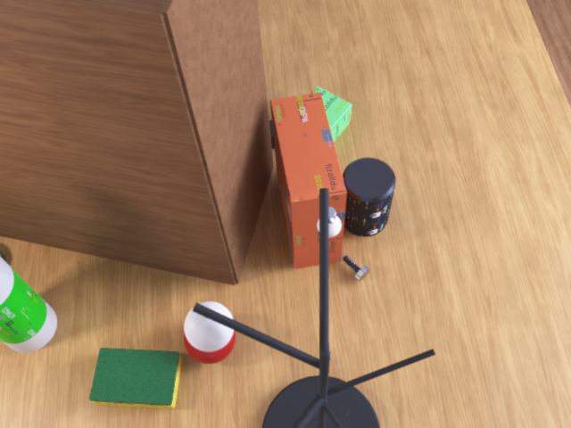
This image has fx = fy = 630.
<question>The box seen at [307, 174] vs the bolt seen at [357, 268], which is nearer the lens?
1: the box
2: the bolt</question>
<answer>1</answer>
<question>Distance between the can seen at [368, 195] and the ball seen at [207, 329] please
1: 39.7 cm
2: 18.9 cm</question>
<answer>1</answer>
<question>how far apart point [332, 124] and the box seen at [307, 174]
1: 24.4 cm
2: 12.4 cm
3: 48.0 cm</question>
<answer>1</answer>
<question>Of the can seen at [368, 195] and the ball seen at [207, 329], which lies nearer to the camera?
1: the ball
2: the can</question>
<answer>1</answer>
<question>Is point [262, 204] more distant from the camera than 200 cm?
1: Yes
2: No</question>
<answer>2</answer>
